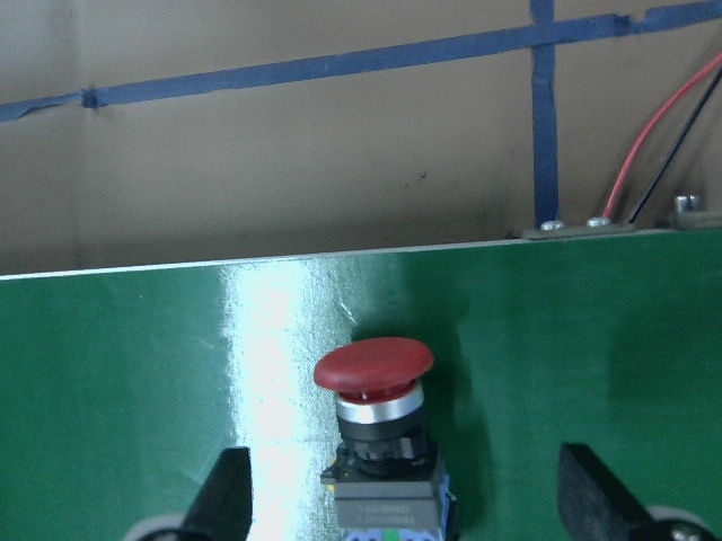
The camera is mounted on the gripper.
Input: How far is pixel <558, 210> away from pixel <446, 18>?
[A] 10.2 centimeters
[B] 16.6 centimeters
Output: A
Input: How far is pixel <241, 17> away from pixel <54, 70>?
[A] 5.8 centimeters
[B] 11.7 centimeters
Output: B
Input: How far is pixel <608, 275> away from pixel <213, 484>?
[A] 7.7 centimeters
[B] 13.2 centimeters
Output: B
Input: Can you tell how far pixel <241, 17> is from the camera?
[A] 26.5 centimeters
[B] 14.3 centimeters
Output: A
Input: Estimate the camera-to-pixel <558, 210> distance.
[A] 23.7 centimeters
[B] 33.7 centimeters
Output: A
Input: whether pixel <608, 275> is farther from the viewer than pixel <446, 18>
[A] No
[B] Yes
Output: A
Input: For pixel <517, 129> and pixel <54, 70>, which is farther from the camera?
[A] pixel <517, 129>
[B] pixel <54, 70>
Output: B
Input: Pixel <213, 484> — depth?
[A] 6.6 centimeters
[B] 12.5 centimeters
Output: B
